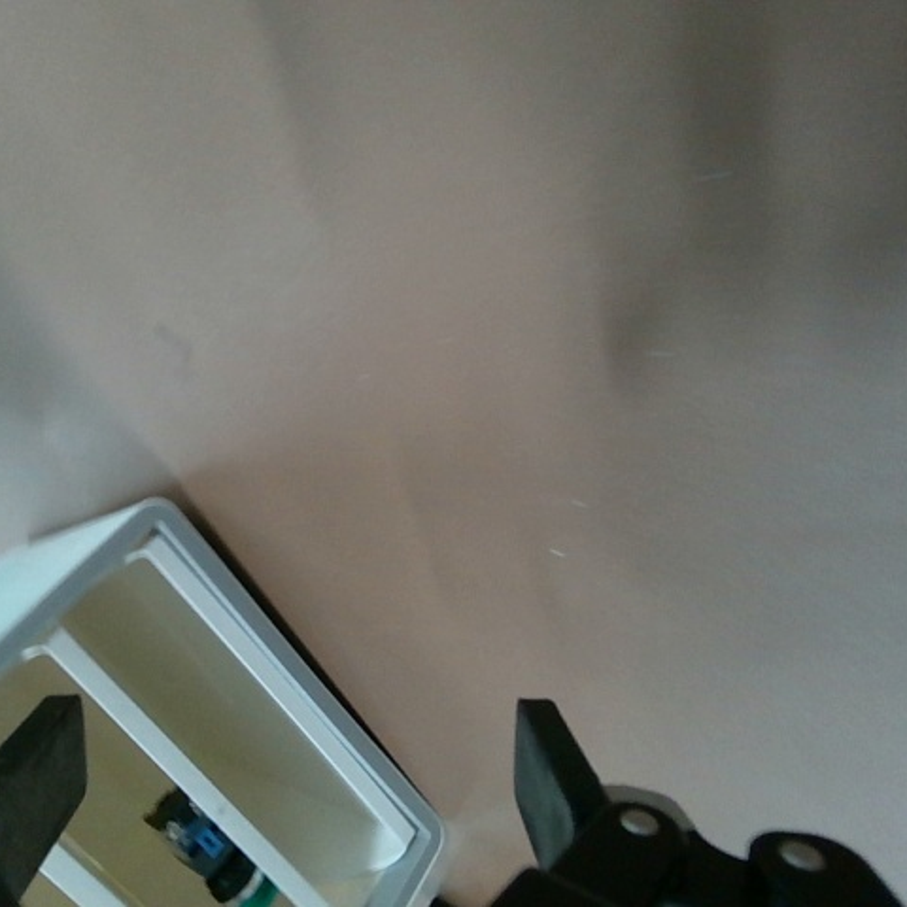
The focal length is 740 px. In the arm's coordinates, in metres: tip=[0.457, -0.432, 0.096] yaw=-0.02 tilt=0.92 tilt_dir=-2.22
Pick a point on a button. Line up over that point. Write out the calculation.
Button: at (193, 843)
Going straight down, the gripper lands at: (522, 466)
Error right in the picture ~ -0.097 m
Error up in the picture ~ -0.259 m
Picture right, in the arm's axes = (cos(yaw), sin(yaw)) = (cos(-0.02), sin(-0.02)) = (1.000, -0.020)
Picture up, in the arm's axes = (-sin(yaw), cos(yaw)) = (0.020, 1.000)
Move = error right * picture right + error up * picture up = -0.097 * (1.000, -0.020) + (-0.259) * (0.020, 1.000) = (-0.102, -0.257) m
New position = tip + move = (0.457, -0.432) + (-0.102, -0.257) = (0.355, -0.689) m
Length of the move = sqrt((-0.102)**2 + (-0.257)**2) = 0.277 m
Lined up to begin with (within 0.02 m)? 0.277 >= 0.02, so no
